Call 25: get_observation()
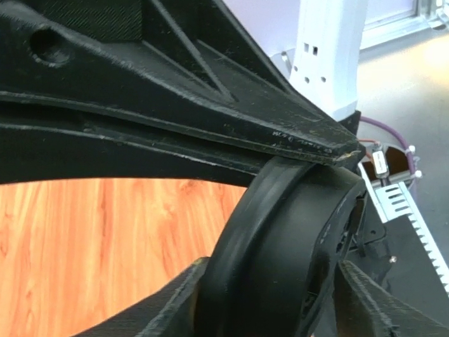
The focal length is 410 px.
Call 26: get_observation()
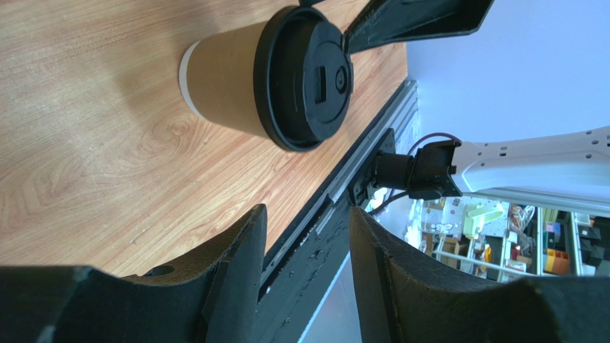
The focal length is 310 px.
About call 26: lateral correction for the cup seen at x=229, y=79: left
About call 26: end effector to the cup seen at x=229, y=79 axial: 8.0cm
